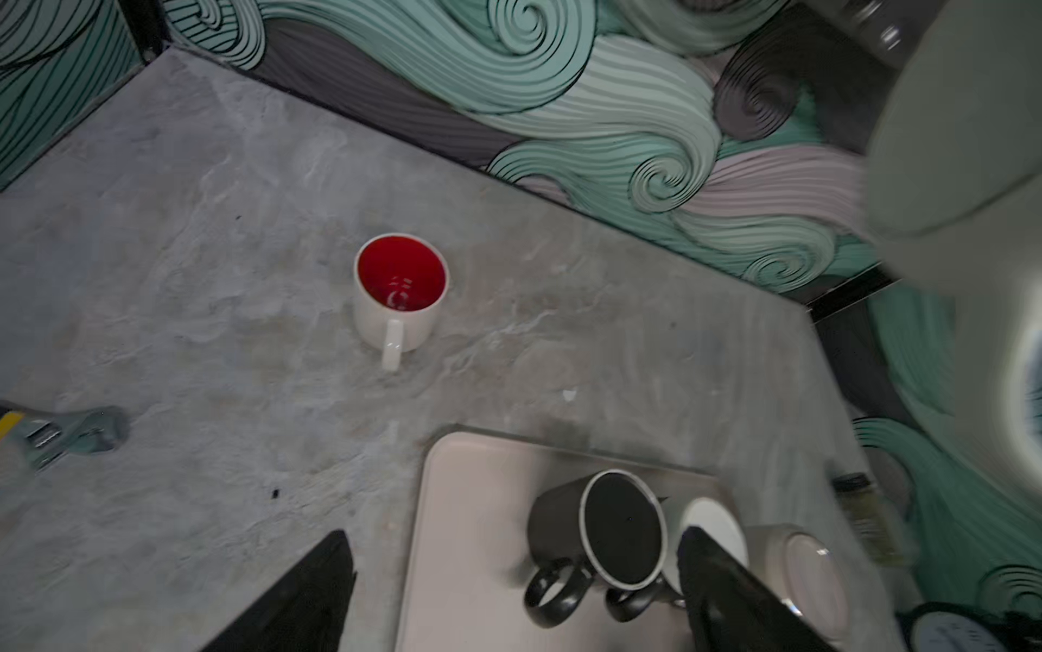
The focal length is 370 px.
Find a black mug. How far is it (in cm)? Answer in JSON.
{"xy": [595, 521], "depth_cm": 27.6}
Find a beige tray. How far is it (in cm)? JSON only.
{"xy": [486, 476], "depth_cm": 35.7}
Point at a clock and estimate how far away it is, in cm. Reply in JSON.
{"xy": [942, 628], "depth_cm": 43.7}
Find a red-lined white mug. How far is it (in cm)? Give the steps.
Pixel: (399, 268)
Opposite edges: (400, 358), (402, 233)
Apparent size = √((402 - 400)² + (358 - 233)²) = 125 px
True size ≈ 11.4 cm
Depth = focal length × true size / apparent size = 370 × 11.4 / 125 = 33.7 cm
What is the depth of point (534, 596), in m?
0.299
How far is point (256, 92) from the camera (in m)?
0.469
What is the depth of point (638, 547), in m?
0.281
